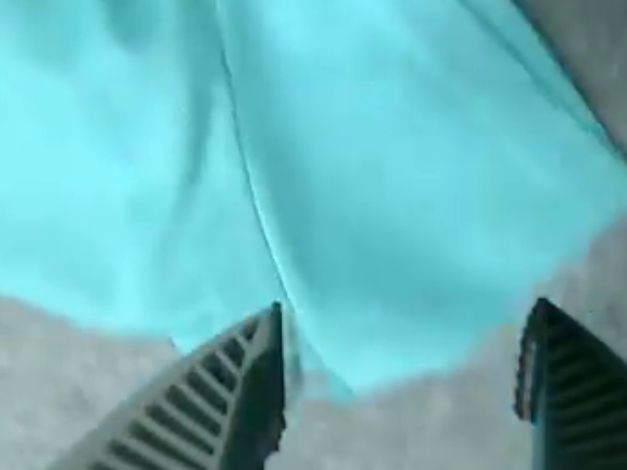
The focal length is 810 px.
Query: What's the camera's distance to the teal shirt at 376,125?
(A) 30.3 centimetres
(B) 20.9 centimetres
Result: B
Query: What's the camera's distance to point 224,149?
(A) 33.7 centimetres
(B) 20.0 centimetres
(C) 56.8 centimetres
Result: B
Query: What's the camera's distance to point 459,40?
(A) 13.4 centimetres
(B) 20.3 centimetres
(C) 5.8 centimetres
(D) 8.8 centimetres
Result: B
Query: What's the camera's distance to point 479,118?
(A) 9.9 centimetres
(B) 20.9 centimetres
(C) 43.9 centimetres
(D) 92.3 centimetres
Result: B
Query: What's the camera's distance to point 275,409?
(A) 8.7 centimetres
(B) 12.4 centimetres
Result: B
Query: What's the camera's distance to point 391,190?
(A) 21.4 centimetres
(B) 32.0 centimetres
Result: A
